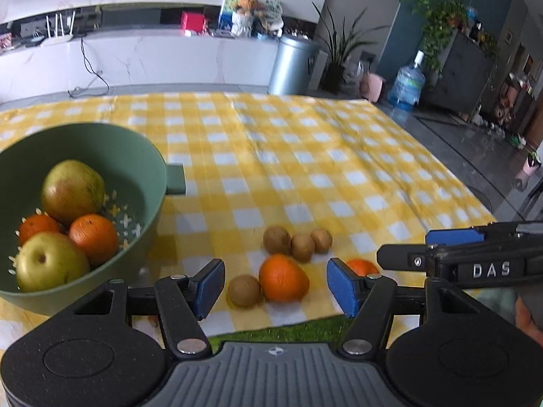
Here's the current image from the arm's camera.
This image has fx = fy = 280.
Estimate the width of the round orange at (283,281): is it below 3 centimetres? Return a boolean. False
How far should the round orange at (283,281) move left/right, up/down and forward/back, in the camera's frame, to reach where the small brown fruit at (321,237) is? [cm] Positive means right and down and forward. (4.1, -2.5, 7.3)
